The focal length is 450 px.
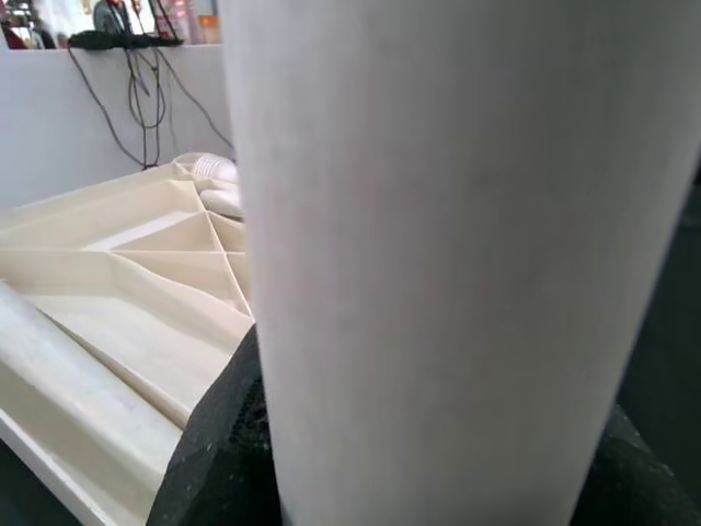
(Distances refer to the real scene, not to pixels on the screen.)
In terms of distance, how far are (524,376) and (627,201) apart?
23 mm

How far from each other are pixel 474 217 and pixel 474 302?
1.0 centimetres

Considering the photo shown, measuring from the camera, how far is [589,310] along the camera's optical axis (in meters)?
0.052

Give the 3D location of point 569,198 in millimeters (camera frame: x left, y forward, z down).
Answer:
(-22, 45, -6)

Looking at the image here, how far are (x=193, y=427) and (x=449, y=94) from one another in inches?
2.20

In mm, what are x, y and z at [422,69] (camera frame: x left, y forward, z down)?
(-6, 41, -17)

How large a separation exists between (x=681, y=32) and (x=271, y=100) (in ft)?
0.128

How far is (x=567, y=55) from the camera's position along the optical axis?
4.0 cm

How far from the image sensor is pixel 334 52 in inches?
1.62

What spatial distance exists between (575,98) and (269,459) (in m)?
0.057

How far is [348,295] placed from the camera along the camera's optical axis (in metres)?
0.052

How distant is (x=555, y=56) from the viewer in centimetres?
4.0

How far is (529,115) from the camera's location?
4.2 cm

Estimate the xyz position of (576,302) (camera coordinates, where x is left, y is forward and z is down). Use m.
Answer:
(-0.026, 0.051, 0.005)

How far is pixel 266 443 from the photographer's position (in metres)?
0.061

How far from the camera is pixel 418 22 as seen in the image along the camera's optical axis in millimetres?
39

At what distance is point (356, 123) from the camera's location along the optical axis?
43 millimetres

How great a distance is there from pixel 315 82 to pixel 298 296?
0.024 meters
